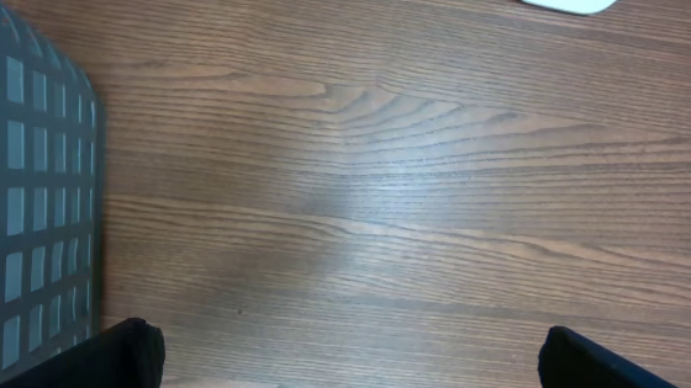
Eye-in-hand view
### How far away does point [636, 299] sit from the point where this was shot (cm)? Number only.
40

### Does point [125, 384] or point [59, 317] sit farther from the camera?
point [59, 317]

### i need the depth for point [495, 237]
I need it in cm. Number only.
39

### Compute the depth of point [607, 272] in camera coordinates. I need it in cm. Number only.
40

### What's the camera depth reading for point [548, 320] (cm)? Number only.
39

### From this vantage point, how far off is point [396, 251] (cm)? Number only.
38

